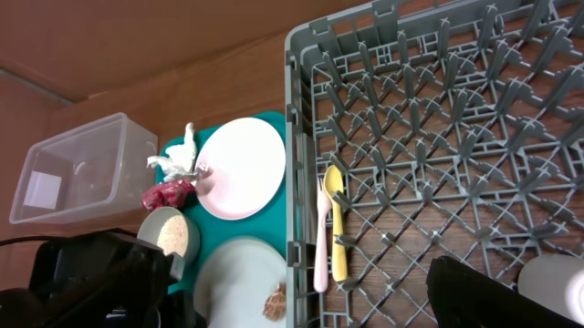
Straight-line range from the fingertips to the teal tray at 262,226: 399 millimetres.
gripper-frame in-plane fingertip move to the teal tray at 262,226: 47 millimetres to the left; 226 millimetres down.
